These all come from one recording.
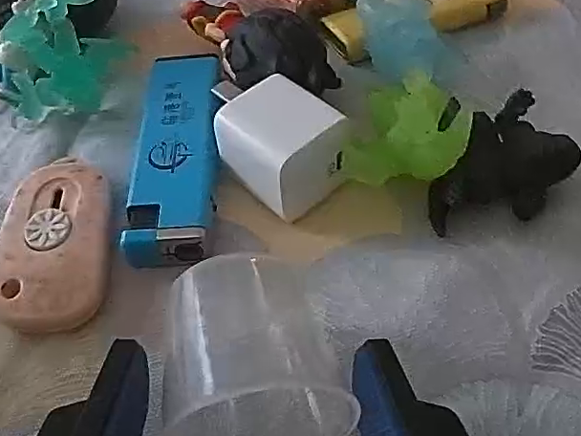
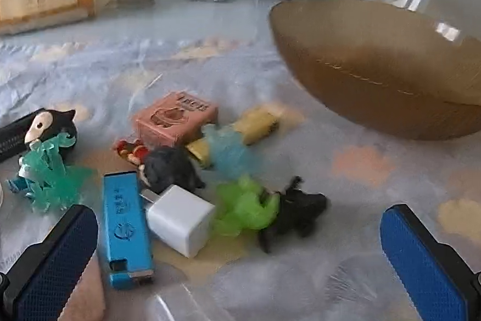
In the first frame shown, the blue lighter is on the left.
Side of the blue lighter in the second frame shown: left.
